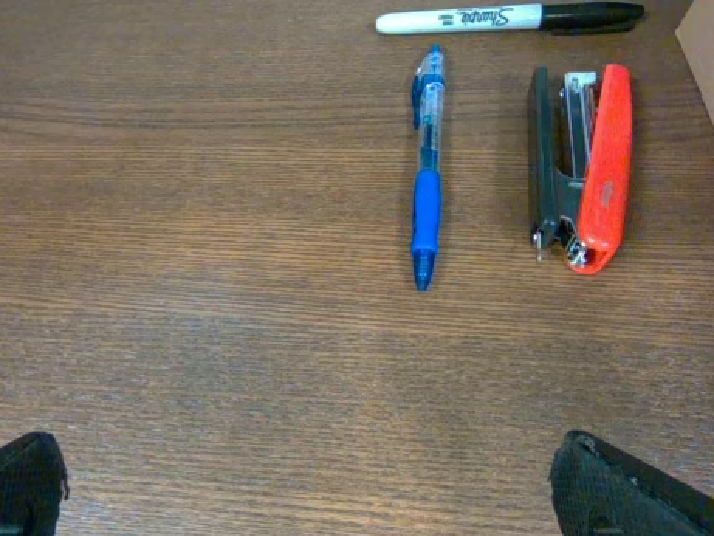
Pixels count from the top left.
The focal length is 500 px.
> Which half of the photo could you skip when looking for the orange-and-black stapler, right or left?
left
> If the orange-and-black stapler were dragged vertically to the bottom of the photo, would the bottom-right quarter contain it?
yes
